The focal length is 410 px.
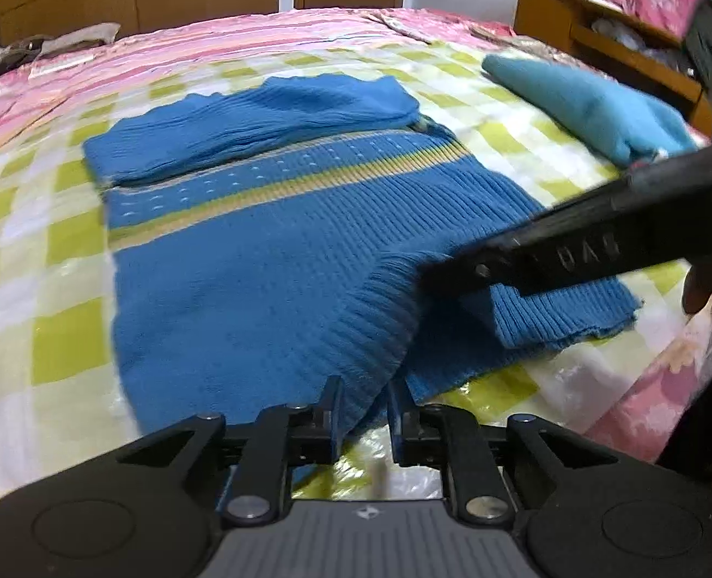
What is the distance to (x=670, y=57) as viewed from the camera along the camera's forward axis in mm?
921

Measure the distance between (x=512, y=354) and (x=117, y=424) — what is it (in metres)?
0.223

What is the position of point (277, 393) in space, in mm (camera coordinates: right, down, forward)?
(-38, 50, 187)

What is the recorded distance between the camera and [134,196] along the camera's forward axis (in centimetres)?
29.3

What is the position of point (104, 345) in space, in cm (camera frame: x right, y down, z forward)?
(-14.8, 3.3, 20.5)

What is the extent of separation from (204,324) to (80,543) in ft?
0.586

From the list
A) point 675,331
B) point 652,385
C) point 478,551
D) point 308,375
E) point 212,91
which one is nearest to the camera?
point 478,551

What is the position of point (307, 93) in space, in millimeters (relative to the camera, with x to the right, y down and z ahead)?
(-51, -202, 383)

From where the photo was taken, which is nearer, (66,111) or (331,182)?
(331,182)

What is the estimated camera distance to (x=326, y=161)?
0.337 m

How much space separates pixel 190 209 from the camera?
0.289 meters

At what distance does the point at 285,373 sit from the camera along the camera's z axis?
0.195 m

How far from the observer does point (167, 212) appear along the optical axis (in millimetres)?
286

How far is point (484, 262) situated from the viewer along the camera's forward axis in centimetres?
14.9

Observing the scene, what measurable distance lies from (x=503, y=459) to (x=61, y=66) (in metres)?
1.321

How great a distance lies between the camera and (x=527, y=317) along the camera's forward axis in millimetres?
235

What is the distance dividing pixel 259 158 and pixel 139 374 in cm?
22.5

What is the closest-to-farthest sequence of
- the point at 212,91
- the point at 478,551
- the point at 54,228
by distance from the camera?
the point at 478,551, the point at 54,228, the point at 212,91

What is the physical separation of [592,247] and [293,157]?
284mm

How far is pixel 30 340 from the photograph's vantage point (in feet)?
0.654

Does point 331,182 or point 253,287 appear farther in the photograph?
point 331,182

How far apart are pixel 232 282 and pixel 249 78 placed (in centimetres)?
42.8

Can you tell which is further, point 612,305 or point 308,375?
point 612,305
